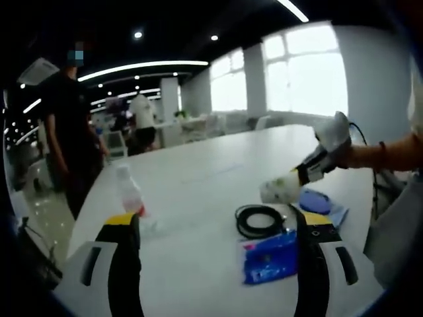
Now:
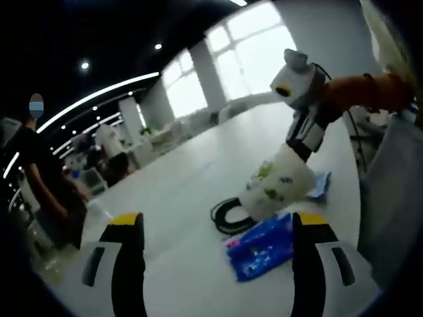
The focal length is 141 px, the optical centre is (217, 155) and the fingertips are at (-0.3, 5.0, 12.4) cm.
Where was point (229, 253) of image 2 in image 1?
[243, 254]
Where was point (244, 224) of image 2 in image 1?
[264, 232]
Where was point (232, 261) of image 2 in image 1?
[244, 263]
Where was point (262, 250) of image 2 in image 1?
[275, 260]
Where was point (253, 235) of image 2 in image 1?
[270, 244]
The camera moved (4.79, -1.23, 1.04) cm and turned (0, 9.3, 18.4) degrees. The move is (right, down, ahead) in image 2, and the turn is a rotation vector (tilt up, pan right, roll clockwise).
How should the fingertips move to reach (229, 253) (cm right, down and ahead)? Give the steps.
Match in image 1: (243, 254)
Lens distortion: too large to triangulate
Estimated depth ≈ 18.5 cm
Right of the camera ≈ 2.0 cm
Down from the camera ≈ 15.8 cm
From the fingertips = (right, down, depth) − fingertips = (2.0, 15.8, 18.5) − (-0.3, 5.0, 12.4) = (2.3, 10.8, 6.1) cm
Would closing now pinch that exact spot? no
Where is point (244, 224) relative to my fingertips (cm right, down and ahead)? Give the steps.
Match in image 1: (264, 232)
Lens distortion: too large to triangulate
Estimated depth ≈ 25.8 cm
Right of the camera ≈ 5.6 cm
Down from the camera ≈ 14.1 cm
From the fingertips = (right, down, depth) − fingertips = (5.6, 14.1, 25.8) − (-0.3, 5.0, 12.4) = (5.9, 9.1, 13.4) cm
Would closing now pinch that exact spot? no
